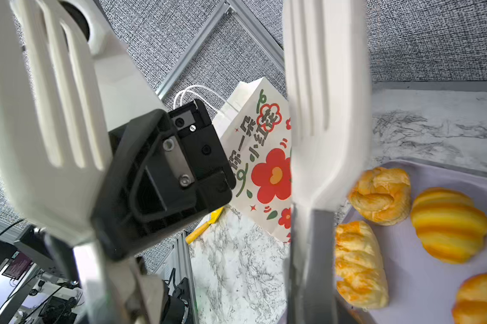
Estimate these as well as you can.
Input: Please determine whether the white flowered paper bag at (255, 138) is within 20 cm of the gripper's fingertips in straight-line distance.
Output: No
Input: is the golden croissant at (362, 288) on the left or right of the robot's hand in this shot?
Output: Right
Input: For the lilac tray at (415, 320), the stationary target, which direction must the white flowered paper bag at (255, 138) be moved horizontally in the image?
Output: Right
Input: In the image, going from the golden croissant to the white flowered paper bag at (255, 138), is the direction up or down?
Output: Up
Input: Moving the lilac tray at (415, 320) toward the white flowered paper bag at (255, 138): up or down, as seen in the picture?
Output: Up
